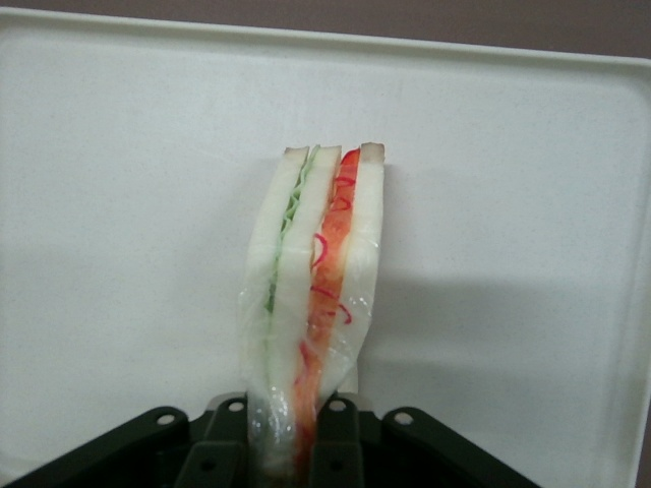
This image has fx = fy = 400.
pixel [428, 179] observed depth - 20.6 centimeters
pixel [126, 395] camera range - 22.2 centimeters
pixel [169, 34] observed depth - 20.3 centimeters
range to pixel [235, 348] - 21.7 centimeters
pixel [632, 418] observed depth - 21.3 centimeters
